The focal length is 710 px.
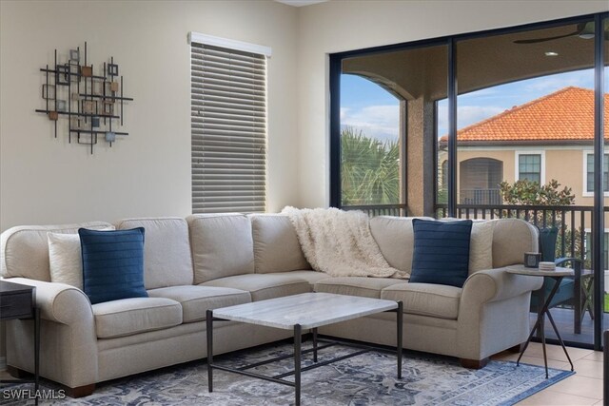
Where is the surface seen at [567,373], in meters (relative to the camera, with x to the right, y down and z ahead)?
(1.71, 1.11, 4.64)

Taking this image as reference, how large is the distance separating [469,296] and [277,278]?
151 cm

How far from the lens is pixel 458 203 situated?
5.96m

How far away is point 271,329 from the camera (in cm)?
526

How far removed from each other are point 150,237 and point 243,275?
89cm

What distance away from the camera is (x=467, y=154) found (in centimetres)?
591

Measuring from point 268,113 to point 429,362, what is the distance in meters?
2.83

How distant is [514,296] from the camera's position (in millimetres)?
4973

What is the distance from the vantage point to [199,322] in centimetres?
474

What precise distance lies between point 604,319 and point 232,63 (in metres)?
3.68

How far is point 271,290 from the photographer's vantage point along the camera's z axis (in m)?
5.23

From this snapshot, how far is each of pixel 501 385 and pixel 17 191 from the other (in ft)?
11.0

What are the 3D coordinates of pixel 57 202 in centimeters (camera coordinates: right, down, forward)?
(-172, -1, 498)

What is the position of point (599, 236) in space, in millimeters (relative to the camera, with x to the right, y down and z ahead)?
(2178, 246, 5266)

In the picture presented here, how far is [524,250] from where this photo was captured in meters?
5.10

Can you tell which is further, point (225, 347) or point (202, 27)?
point (202, 27)

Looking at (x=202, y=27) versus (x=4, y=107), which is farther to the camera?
(x=202, y=27)

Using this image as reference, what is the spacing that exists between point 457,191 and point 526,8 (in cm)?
154

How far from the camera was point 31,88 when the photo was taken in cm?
484

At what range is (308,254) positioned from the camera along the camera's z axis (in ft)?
19.8
